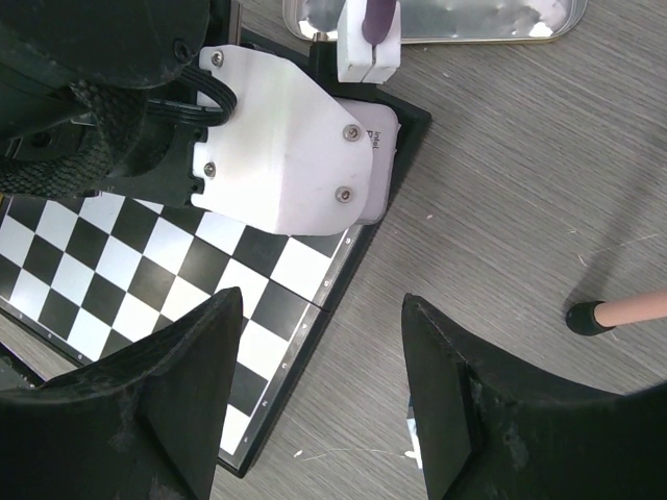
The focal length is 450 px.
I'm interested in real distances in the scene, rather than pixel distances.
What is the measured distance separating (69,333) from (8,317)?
0.200 ft

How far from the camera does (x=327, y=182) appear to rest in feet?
0.485

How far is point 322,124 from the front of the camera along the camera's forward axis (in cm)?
14.2

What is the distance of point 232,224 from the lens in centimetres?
31.2

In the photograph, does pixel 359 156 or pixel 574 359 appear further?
pixel 574 359

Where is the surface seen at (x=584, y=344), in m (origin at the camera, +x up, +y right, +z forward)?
(-0.059, 0.156, 0.281)

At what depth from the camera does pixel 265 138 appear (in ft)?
0.479

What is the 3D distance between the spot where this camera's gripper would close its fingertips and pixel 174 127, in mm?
88

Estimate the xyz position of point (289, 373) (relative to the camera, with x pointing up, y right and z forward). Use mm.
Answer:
(-85, -31, 310)

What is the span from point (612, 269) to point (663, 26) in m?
0.144

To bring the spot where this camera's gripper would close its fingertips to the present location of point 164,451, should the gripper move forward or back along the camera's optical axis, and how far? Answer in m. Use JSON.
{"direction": "back", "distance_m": 0.068}

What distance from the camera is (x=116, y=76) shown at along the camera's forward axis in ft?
0.237

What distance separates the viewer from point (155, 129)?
0.541 ft

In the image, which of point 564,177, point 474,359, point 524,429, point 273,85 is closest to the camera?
point 524,429

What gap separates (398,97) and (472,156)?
0.062 m

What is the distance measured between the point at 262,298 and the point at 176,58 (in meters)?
0.238

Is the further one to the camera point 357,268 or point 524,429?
point 357,268

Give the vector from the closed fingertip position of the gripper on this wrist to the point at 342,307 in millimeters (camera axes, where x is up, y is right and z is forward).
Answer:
(-23, 11, 165)

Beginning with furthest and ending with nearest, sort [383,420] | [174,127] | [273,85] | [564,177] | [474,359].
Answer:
[383,420]
[564,177]
[174,127]
[273,85]
[474,359]

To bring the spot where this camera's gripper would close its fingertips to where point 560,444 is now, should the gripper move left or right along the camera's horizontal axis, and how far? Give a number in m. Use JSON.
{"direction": "right", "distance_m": 0.031}

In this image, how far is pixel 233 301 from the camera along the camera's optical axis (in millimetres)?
138

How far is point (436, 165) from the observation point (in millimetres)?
295

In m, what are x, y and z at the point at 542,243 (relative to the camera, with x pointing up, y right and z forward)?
(0.004, 0.131, 0.283)

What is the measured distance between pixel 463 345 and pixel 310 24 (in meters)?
0.276

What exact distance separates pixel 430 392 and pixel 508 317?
207 mm

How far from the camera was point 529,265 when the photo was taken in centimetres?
28.5
